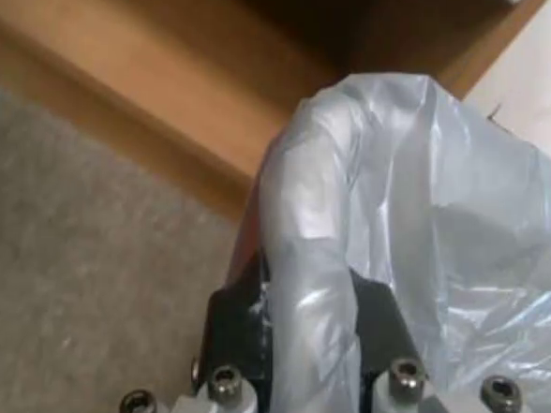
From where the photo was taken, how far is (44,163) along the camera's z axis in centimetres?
41.0

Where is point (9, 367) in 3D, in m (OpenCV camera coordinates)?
(-0.202, 0.092, 0.331)

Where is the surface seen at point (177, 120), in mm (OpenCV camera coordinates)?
(-90, -59, 418)

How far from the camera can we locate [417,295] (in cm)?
18.7

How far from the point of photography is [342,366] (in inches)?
4.12

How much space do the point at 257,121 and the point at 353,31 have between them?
0.619ft

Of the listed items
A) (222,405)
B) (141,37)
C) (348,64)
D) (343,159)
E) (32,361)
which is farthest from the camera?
(348,64)

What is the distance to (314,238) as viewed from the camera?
12.6 cm

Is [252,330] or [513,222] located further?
[513,222]

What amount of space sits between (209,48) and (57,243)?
0.21 m

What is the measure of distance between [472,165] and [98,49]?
1.110ft

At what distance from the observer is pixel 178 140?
416 mm

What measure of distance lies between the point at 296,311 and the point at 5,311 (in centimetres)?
32.2

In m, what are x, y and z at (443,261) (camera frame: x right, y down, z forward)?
(0.070, 0.017, 0.190)

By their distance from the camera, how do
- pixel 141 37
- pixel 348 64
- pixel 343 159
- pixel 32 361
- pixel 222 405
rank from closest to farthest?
pixel 222 405
pixel 343 159
pixel 32 361
pixel 141 37
pixel 348 64

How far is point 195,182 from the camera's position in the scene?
1.490ft

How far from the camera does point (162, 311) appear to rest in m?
0.41

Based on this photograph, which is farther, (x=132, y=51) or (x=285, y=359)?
(x=132, y=51)

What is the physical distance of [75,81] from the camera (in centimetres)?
39.9

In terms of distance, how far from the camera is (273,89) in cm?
50.5

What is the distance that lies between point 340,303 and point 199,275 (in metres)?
0.34

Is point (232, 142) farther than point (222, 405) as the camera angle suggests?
Yes

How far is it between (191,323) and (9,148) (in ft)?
0.66
